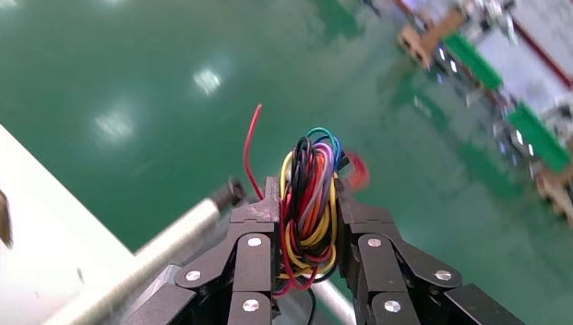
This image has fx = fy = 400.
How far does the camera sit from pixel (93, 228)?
Somewhere near 72.2 centimetres.
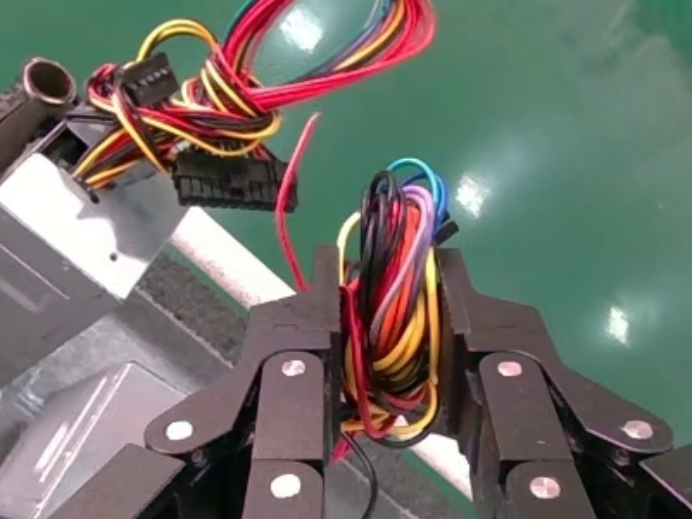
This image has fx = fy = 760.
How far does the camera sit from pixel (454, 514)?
Somewhere near 53.7 centimetres.
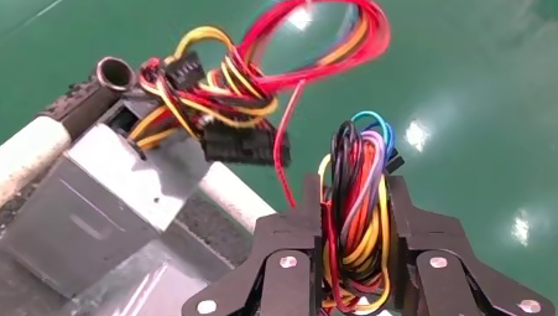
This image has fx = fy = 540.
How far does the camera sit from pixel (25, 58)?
Somewhere near 135.9 centimetres.
